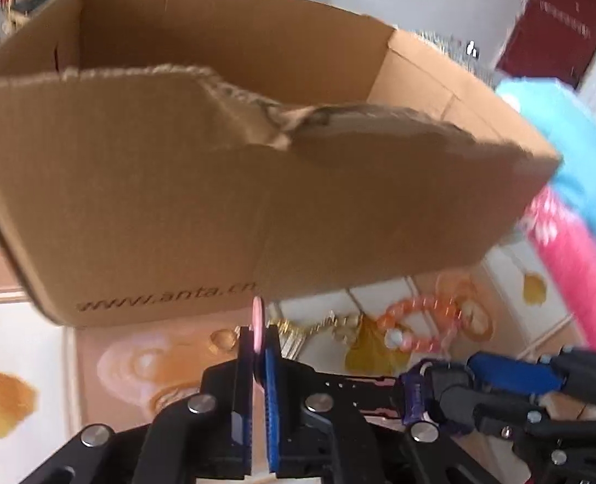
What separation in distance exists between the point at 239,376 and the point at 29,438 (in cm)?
11.0

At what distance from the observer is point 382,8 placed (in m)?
1.861

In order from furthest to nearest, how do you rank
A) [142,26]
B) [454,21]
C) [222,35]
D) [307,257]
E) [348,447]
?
[454,21] > [222,35] > [142,26] > [307,257] > [348,447]

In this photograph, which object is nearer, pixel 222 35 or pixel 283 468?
pixel 283 468

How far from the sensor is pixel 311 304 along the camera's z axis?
7.60 inches

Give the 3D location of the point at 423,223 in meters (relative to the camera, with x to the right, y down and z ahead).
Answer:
(0.067, -0.010, 0.172)

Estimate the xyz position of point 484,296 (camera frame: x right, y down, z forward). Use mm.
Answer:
(161, 44, 253)

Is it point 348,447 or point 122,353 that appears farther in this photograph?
point 122,353

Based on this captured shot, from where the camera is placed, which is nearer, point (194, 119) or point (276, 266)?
point (194, 119)

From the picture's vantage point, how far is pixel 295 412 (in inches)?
3.13

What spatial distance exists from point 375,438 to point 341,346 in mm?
115

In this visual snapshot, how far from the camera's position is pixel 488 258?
28.8 centimetres

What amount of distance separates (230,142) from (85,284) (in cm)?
8.2

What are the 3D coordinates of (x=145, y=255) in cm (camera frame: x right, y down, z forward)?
(-5.5, 0.5, 11.3)

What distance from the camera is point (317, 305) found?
0.195 metres

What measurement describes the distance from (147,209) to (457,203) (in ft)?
0.496

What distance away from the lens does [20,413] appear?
0.098m

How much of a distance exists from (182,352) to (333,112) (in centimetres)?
12.7

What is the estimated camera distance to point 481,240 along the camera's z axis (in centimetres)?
23.3

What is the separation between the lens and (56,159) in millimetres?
69

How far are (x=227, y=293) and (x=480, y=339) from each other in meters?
0.190

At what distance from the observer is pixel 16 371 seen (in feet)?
0.357

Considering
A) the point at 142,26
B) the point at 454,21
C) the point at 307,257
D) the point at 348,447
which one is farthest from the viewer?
the point at 454,21
